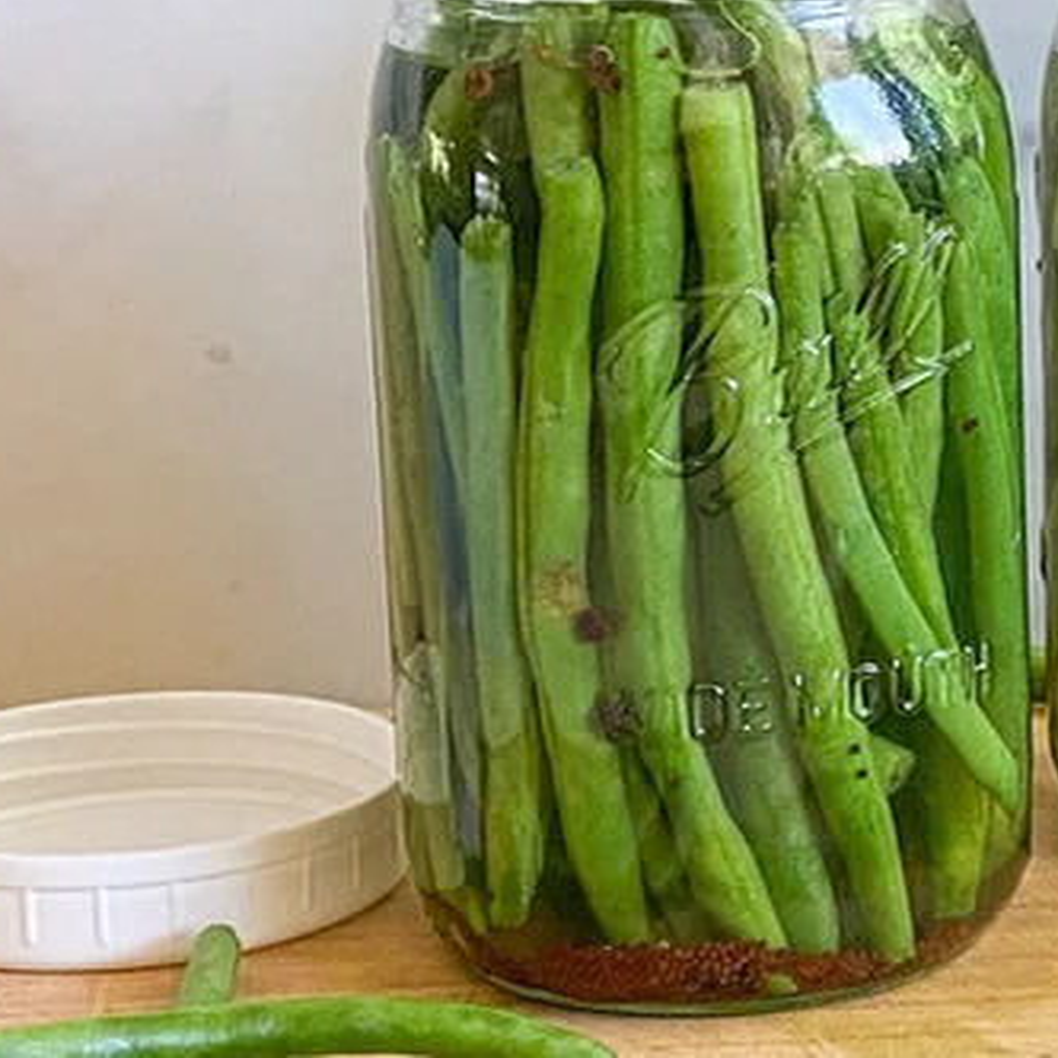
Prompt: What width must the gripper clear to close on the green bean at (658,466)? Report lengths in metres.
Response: 0.010 metres

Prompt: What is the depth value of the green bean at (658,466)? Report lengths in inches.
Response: 26.5 inches

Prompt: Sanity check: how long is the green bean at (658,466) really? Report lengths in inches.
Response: 5.4 inches

